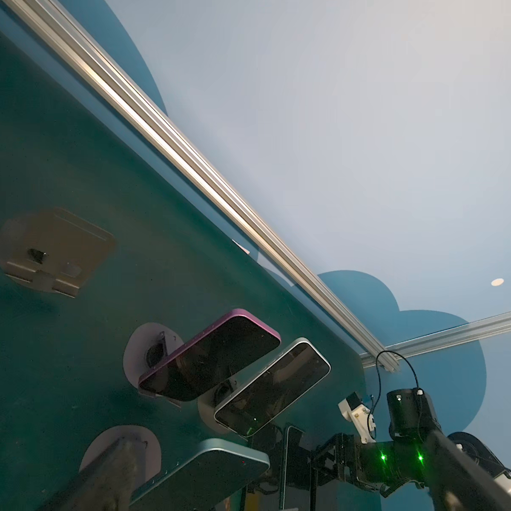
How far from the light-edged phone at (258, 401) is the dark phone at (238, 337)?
~11.2 cm

